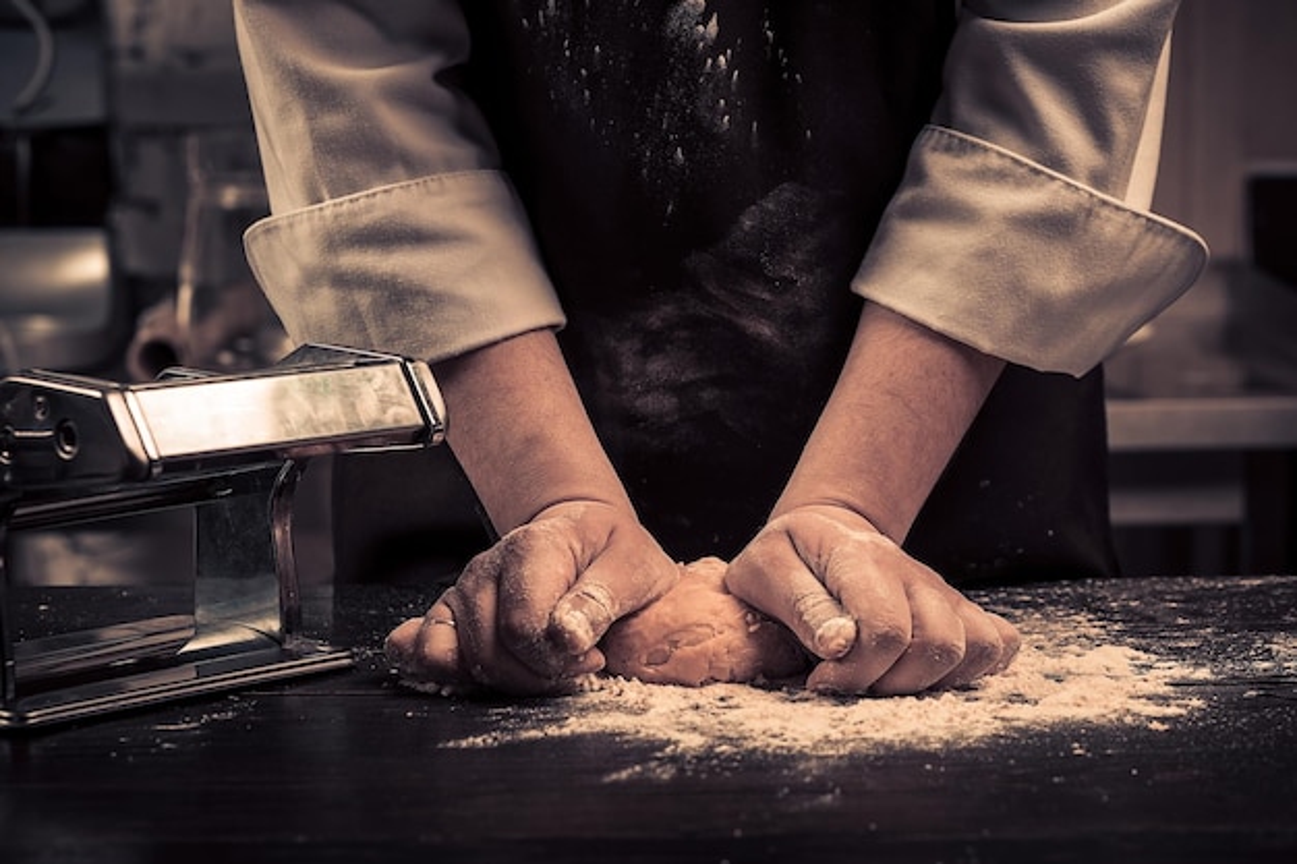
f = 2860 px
> the depth at the dough ball? Roughly is fine.
It's 1.3 m away.
> the depth at the jacket cuff near (x=1022, y=255)? Roughly is fine.
It's 1.5 m away.
> the depth at the surface at (x=1020, y=210)? Roughly is fine.
It's 1.5 m away.
> the depth at the surface at (x=1088, y=434)? Roughly is fine.
It's 1.7 m away.
> the depth at the surface at (x=933, y=606)? Roughly is fine.
It's 1.3 m away.
> the depth at the surface at (x=740, y=367)? Roughly is fine.
It's 1.6 m away.
> Give an estimate of the distance between the jacket cuff near (x=1022, y=255) and the dough ball near (x=701, y=637). Roughly is fine.
Estimated: 0.3 m.
